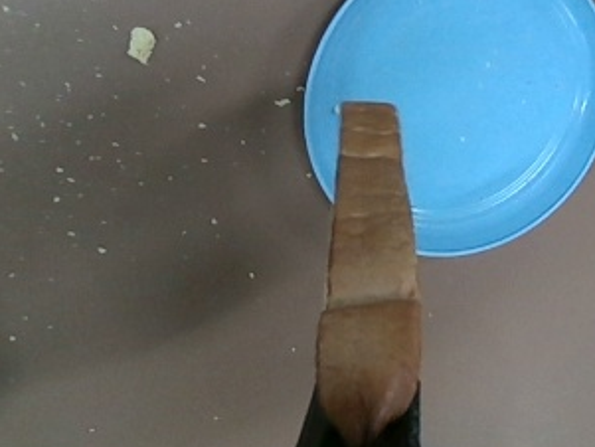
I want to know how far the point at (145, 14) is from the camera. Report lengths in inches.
Its depth is about 16.4in.
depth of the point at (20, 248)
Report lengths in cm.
Close to 46.0cm.
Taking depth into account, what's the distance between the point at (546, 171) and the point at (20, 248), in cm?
Best guess: 32.0cm.
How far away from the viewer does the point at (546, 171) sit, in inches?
Maybe 19.2in.
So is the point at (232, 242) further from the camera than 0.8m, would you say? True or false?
false
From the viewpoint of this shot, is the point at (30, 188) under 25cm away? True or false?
false
